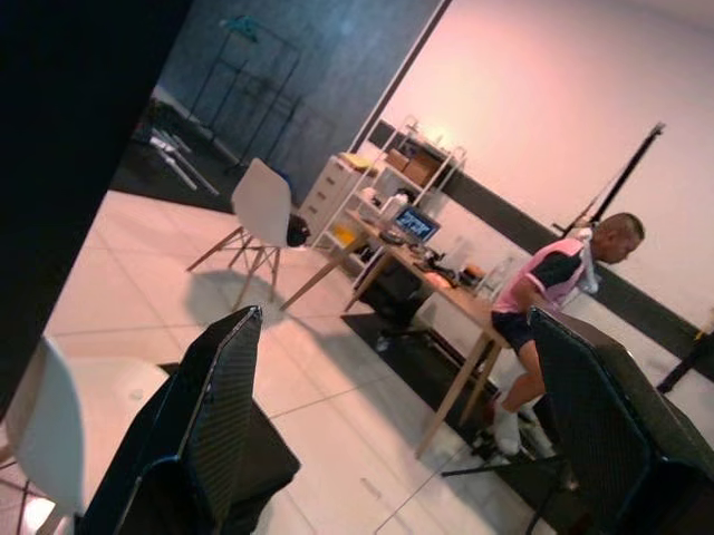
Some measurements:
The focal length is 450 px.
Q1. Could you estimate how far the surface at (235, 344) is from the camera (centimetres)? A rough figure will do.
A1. 9 cm

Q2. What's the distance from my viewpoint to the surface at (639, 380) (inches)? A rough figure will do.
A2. 3 in

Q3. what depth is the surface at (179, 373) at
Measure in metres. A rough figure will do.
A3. 0.08 m

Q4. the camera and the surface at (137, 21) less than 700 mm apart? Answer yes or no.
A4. Yes

